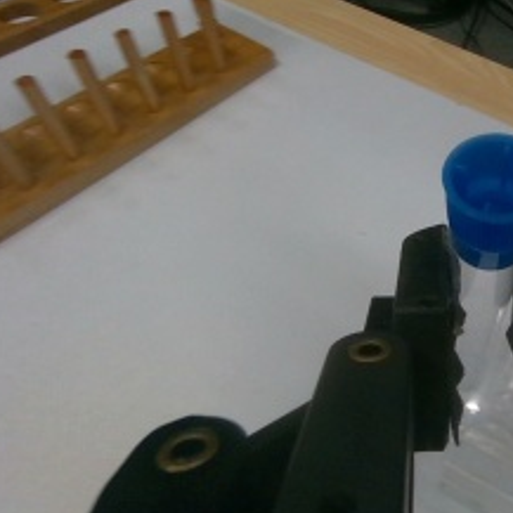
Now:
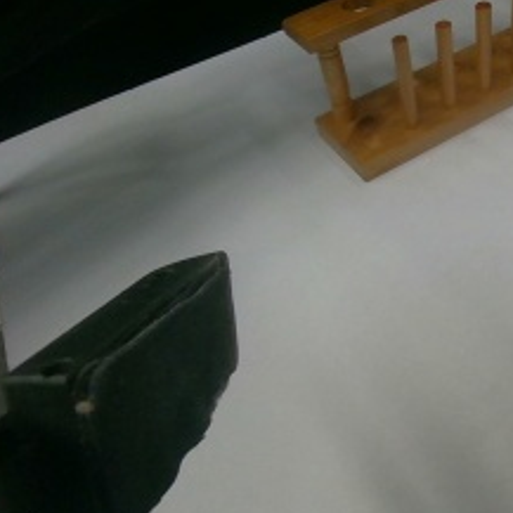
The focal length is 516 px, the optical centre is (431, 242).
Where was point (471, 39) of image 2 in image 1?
[116, 64]
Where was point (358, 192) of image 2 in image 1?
out of view
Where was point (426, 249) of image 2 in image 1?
[48, 326]
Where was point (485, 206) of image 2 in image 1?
[117, 266]
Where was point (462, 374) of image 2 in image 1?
[80, 458]
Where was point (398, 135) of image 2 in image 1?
[9, 199]
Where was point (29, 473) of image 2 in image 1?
on the gripper
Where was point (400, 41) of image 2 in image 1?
out of view
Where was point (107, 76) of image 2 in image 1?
out of view
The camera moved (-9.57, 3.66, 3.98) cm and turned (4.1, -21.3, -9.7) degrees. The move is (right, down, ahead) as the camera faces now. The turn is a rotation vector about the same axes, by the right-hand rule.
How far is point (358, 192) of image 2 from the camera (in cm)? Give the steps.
In image 1: out of view, so can't triangulate
Depth by eye ≈ 32.1 cm
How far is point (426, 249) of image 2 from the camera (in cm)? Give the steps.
In image 1: (48, 326)
Lens distortion: small
With the camera's turn undone = (48, 326) rotated by (-4.1, 21.3, 9.7) degrees = (278, 306)
Disparity in x = 278 - 426 = -148 px
Pixels from centre = 278 - 431 = -153 px
Depth = (focal length × move right - pixels from centre × move ahead) / disparity = (516 × (-9.57) - (-153) × 3.98) / (-148) = (-4938.12 - (-608.94)) / (-148) = -4329.18 / (-148) = 29.3 cm
